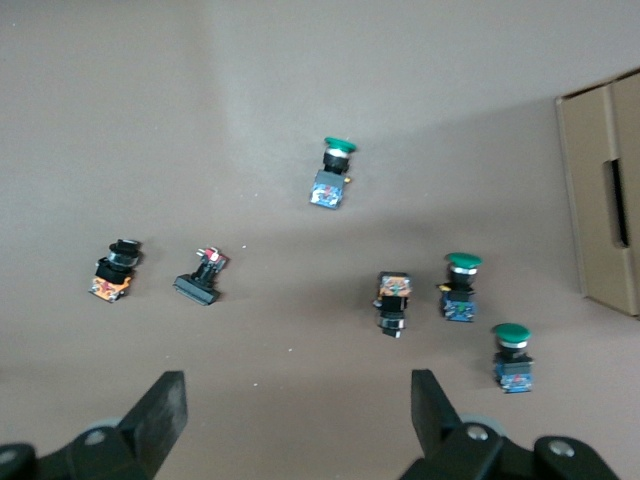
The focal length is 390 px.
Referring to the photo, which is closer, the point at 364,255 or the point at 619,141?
the point at 619,141

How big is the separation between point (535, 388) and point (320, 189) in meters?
0.373

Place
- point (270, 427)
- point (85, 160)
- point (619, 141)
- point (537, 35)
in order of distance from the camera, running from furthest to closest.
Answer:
point (270, 427), point (85, 160), point (537, 35), point (619, 141)

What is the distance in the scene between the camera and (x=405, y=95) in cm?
44.7

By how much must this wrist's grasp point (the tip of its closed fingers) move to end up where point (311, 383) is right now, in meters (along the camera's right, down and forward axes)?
(-0.004, 0.125, 0.339)

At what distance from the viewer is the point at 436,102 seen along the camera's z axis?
0.447 m

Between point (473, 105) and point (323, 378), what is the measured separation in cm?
38.2

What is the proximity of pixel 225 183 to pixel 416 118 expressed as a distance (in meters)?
0.240

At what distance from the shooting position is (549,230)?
1.515ft

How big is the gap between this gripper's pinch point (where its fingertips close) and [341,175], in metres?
0.311

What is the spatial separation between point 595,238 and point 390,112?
26.8 cm

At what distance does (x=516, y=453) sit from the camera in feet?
0.335

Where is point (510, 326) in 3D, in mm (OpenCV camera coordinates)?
(231, 104, 473)

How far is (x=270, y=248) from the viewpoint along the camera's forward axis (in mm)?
480

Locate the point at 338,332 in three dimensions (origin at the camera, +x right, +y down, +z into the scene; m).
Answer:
(0.020, 0.115, 0.492)

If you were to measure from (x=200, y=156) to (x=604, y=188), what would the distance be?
0.445m

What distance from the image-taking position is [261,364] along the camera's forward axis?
0.502 m

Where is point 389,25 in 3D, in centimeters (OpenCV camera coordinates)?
(7.6, -24.6, 43.7)

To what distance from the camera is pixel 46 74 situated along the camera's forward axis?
46.2 cm

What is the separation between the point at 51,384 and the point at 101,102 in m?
0.380

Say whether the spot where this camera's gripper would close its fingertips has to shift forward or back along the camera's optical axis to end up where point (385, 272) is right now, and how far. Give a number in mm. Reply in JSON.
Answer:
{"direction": "forward", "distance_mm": 310}

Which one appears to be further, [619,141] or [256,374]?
[256,374]

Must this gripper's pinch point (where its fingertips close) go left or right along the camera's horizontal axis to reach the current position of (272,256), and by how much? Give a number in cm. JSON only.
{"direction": "left", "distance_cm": 5.2}

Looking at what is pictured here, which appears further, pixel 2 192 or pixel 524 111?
pixel 2 192

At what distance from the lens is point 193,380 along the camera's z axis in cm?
51.0

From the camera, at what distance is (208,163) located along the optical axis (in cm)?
46.9

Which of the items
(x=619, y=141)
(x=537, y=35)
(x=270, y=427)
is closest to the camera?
(x=619, y=141)
